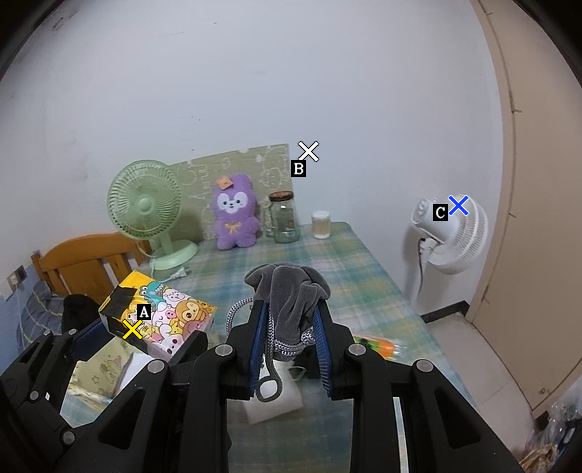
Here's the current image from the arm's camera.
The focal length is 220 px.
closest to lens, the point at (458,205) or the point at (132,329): The point at (132,329)
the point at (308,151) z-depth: 65.4 centimetres
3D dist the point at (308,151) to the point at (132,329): 67.3 centimetres
